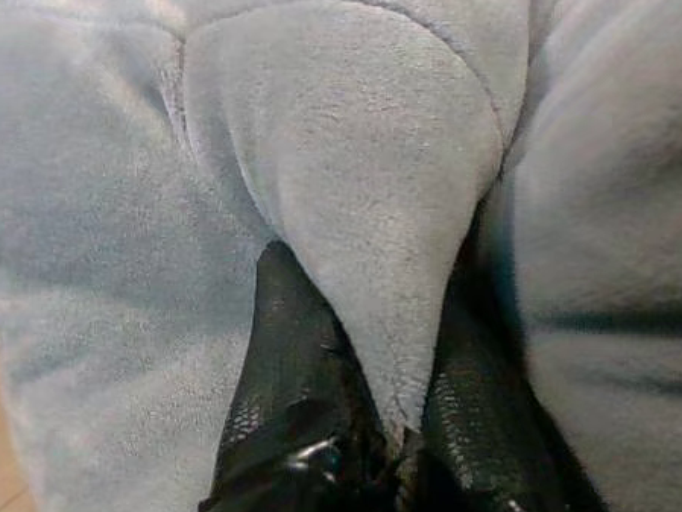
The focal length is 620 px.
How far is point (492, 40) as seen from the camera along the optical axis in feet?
0.276

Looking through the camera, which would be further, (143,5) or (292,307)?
(143,5)

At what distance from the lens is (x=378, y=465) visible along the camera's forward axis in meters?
0.060

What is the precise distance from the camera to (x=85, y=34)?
0.110 meters

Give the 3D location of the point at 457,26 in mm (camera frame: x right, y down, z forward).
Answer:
(16, -31, 82)

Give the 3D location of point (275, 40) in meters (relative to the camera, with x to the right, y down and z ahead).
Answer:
(-0.009, -0.031, 0.086)

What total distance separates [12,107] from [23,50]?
0.011 metres

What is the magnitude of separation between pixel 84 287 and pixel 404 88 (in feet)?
0.225

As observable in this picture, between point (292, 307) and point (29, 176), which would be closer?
point (292, 307)

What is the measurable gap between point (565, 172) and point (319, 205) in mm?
28

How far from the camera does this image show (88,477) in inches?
4.11

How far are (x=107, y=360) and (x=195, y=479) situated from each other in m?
0.027

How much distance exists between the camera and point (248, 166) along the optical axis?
9.1cm

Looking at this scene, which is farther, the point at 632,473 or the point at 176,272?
the point at 176,272

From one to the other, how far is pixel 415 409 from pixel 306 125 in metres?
0.038

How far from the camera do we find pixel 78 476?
4.14 inches

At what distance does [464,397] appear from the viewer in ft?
0.202

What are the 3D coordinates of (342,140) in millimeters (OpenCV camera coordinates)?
(0, -14, 76)

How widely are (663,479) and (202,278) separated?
0.073 meters

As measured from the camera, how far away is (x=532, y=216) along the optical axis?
0.233 feet

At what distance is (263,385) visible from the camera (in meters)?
0.063
